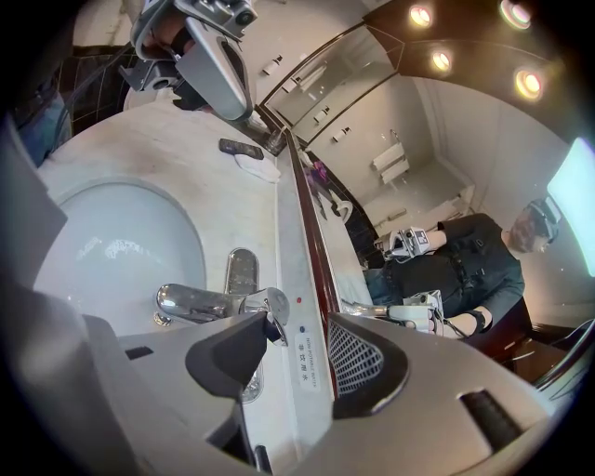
Determine whether the spot at pixel (350, 180) is located at a distance greater than 90 cm from the camera. Answer yes or no.
=> yes
The spot at pixel (414, 244) nearer to the lens than the spot at pixel (189, 148)? Answer yes or no.
=> no
Determine whether the spot at pixel (185, 251) is located at a distance greater than 10 cm from the camera. Answer yes or no.
=> yes
What is the depth value of the spot at pixel (337, 166)?
=> approx. 136.1 cm
The spot at pixel (191, 185) is less than 50 cm from camera, true? Answer yes or no.
=> yes
Compute the depth of the spot at pixel (231, 311) in camera coordinates.
=> approx. 14.7 cm
Between the spot at pixel (185, 251) and the spot at pixel (414, 244), how far is it?
=> approx. 58.3 cm
